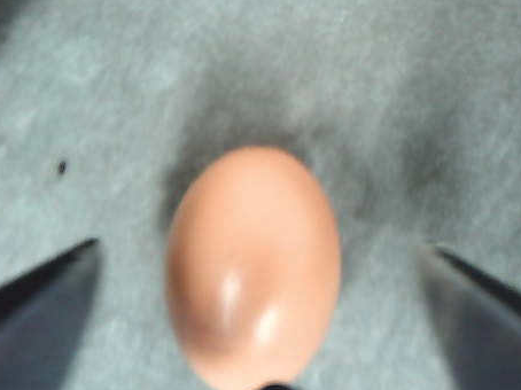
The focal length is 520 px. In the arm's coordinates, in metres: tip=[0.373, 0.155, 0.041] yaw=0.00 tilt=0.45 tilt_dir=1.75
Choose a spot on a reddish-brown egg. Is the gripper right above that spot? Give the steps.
Reddish-brown egg: pixel (251, 270)
Where the gripper would land: (273, 276)
Gap right in the picture ≈ -0.004 m
Gap up in the picture ≈ 0.003 m
Picture right, in the arm's axes = (cos(yaw), sin(yaw)) = (cos(0.00), sin(0.00)) = (1.000, 0.000)
Picture up, in the arm's axes = (-sin(yaw), cos(yaw)) = (0.000, 1.000)
Move = gap right × picture right + gap up × picture up = -0.004 × (1.000, 0.000) + 0.003 × (0.000, 1.000) = (-0.004, 0.003) m
Target = tip + move = (0.373, 0.155) + (-0.004, 0.003) = (0.369, 0.158) m
Distance to move = √((-0.004)² + 0.003²) = 0.005 m
Lined up (within 0.02 m)? 0.005 < 0.02, so yes
